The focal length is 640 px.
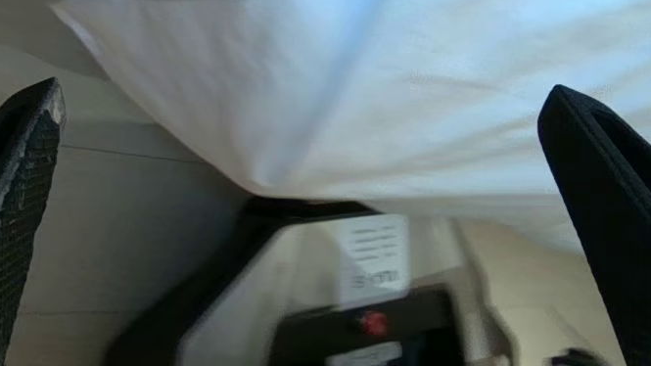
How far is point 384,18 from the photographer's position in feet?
1.070

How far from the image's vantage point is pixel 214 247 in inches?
36.50

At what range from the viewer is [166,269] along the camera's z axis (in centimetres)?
88.4

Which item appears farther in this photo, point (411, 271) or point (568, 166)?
point (411, 271)

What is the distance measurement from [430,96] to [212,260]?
354mm

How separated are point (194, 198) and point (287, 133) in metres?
0.558

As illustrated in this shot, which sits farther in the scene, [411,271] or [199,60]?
[411,271]

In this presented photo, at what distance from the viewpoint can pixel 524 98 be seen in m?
0.415

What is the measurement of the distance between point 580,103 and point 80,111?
0.748 meters

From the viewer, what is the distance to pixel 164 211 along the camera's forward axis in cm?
87.2

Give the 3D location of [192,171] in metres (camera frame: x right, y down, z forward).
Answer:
(-0.191, -0.017, 0.892)

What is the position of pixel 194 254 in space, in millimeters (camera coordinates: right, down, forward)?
(-191, 103, 913)

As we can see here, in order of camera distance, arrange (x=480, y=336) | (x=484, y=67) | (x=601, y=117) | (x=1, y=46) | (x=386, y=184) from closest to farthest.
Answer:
(x=601, y=117)
(x=484, y=67)
(x=386, y=184)
(x=1, y=46)
(x=480, y=336)

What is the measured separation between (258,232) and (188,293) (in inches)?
4.31

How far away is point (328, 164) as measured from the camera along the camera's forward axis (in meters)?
0.398

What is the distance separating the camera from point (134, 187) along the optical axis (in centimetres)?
83.8

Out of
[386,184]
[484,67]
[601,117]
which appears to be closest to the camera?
[601,117]

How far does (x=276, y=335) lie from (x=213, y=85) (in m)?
0.331

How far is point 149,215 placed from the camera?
2.813ft

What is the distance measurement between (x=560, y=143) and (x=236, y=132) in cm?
28.3

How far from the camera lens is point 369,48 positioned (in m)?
0.334

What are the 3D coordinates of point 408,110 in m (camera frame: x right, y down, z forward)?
(0.048, -0.044, 0.380)

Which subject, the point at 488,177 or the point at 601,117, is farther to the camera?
the point at 488,177
